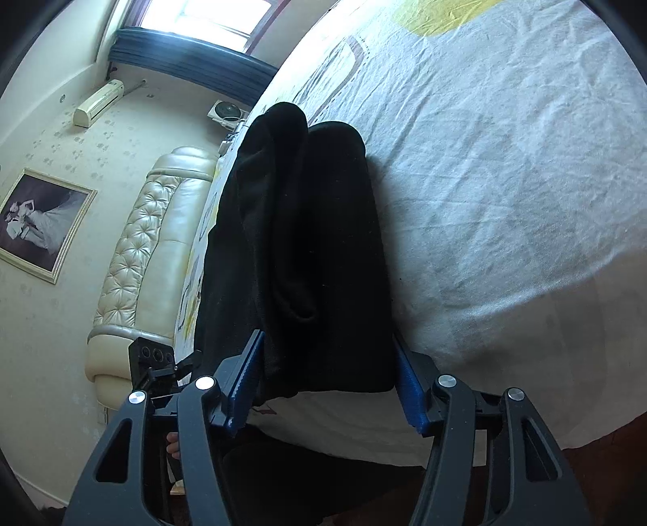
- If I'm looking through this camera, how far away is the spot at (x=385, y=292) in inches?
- The spot at (x=385, y=292) sits about 4.2 inches away.
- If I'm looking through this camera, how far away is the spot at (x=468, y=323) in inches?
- The spot at (x=468, y=323) sits about 3.1 inches away.
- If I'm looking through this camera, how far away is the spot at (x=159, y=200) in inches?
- The spot at (x=159, y=200) sits about 55.2 inches away.
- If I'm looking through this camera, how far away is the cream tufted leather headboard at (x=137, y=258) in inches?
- The cream tufted leather headboard at (x=137, y=258) sits about 46.7 inches away.
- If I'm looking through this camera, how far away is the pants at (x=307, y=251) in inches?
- The pants at (x=307, y=251) sits about 4.9 inches away.
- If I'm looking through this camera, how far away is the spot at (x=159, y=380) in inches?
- The spot at (x=159, y=380) sits about 8.6 inches away.
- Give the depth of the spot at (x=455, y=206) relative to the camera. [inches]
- I'd estimate 3.6 inches.
